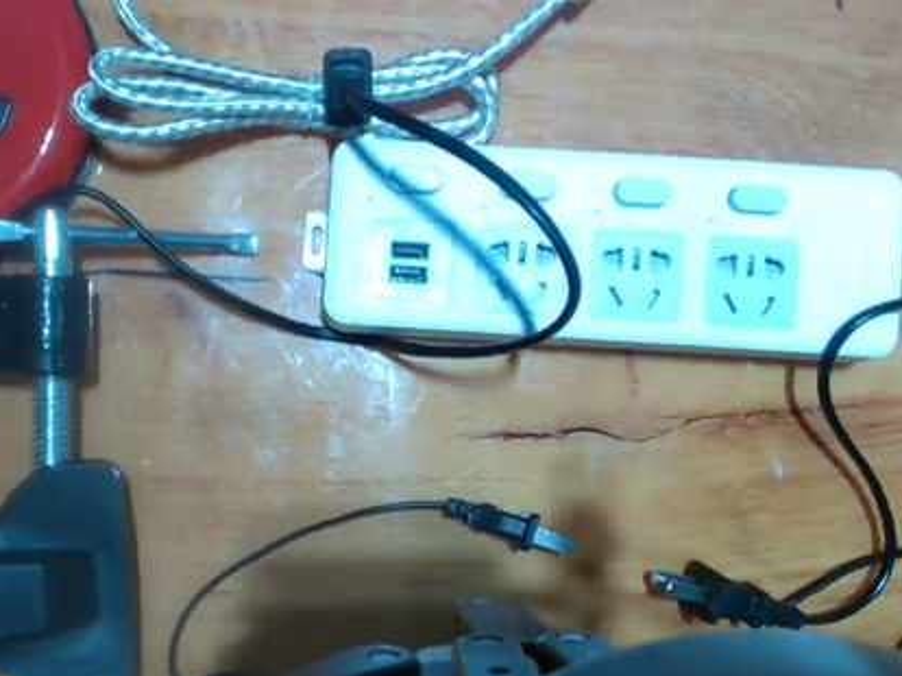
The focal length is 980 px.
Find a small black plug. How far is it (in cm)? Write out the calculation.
Position in the image: (347, 64)
Edge pixels: (347, 49), (347, 129)
Apparent span = 129 - 49 = 80 px
Real span ≈ 2.9 cm
Depth = focal length × real span / apparent span = 980 × 2.9 / 80 = 35.5 cm
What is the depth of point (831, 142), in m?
0.40
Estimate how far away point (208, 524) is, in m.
0.40
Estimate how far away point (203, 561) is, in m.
0.40
